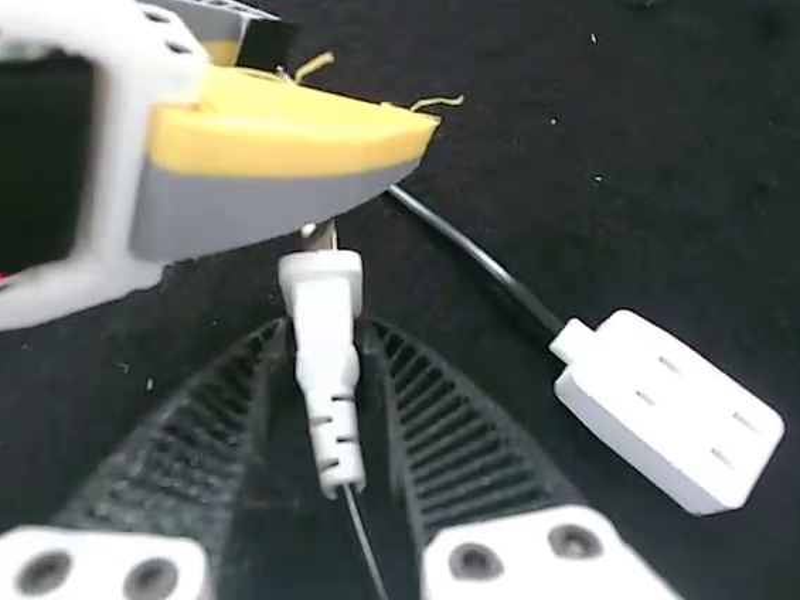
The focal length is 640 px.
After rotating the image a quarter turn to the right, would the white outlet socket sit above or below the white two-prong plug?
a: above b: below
b

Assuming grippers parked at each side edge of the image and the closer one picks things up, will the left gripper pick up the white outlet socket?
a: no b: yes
a

